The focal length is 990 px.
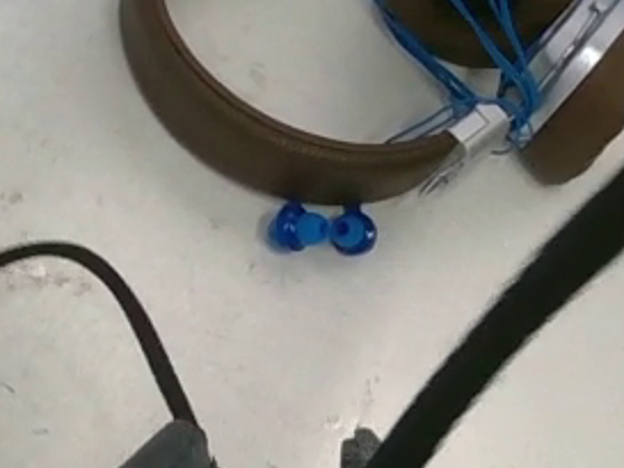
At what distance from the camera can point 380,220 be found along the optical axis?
38.9 centimetres

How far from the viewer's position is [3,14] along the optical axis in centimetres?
36.4

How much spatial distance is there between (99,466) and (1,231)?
0.276 feet

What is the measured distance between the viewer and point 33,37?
36.4 centimetres

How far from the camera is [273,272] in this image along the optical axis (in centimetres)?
35.7

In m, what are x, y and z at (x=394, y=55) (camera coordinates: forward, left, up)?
(0.437, -0.035, 0.076)

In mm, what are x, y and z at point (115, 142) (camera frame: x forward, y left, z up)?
(357, 70, 32)

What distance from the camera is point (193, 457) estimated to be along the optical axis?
0.125 meters

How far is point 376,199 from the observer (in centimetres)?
37.6

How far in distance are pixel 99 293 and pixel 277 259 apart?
0.068 m

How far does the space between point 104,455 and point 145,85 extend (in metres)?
0.138

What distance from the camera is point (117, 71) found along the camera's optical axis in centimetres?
37.2

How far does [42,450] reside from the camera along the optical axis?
29.3cm

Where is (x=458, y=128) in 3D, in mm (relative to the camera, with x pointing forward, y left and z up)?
(372, -54, 38)

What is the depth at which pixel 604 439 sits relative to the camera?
0.383 meters

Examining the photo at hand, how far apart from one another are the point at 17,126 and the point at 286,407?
13.4 cm
